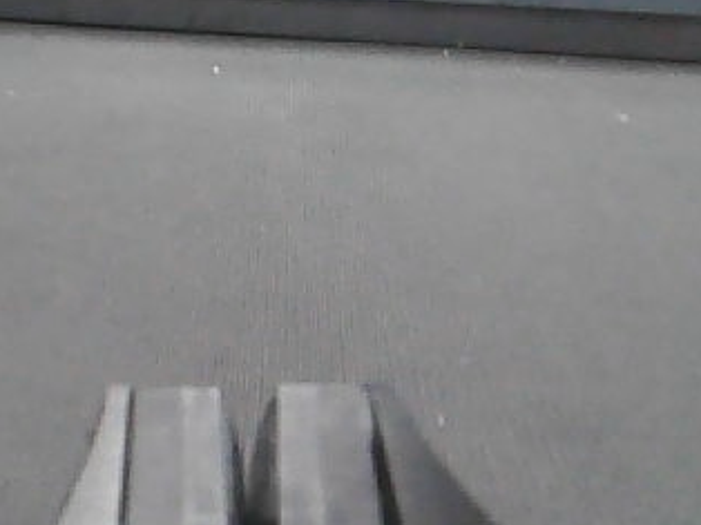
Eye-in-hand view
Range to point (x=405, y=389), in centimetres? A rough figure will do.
Approximately 44cm.
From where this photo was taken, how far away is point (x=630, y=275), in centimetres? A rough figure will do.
Approximately 55cm.
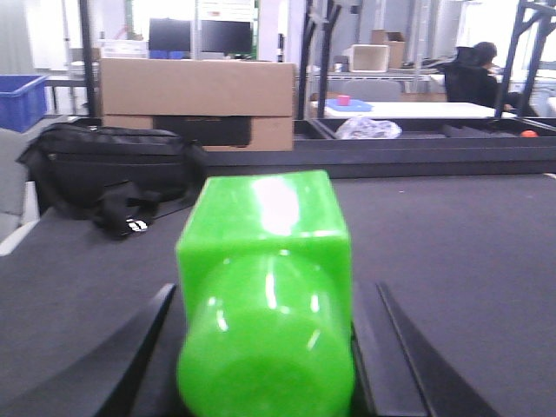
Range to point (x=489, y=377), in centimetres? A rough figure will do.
Approximately 47cm.
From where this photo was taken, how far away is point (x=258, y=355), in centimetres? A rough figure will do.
Approximately 8cm.
